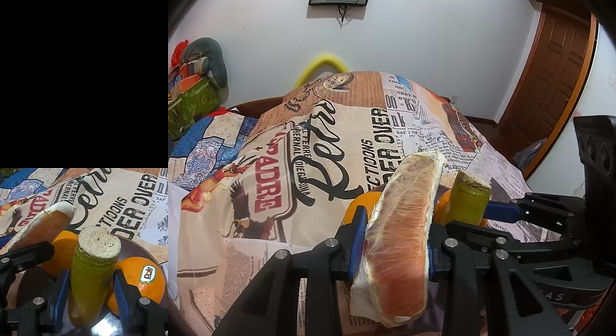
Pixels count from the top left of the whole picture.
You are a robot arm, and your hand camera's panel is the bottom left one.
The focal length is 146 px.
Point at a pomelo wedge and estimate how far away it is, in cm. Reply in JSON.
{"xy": [45, 228], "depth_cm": 11.3}
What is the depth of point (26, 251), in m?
0.11
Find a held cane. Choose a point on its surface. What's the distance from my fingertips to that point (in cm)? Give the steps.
Where the fingertips would meet: at (91, 278), depth ≈ 12.9 cm
Held cane: at (94, 271), depth ≈ 9.4 cm
Ahead = object depth − fingertip depth = 9.4 − 12.9 = -3.5 cm
Right of the fingertips ≈ 0.2 cm
Down from the fingertips ≈ -1.5 cm
Straight-line distance = √(ahead² + right² + down²) = √((-3.5)² + 0.2² + (-1.5)²) = 3.8 cm
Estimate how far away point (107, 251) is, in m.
0.09
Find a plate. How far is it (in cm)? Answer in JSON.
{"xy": [143, 250], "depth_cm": 18.4}
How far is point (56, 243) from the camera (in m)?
0.17
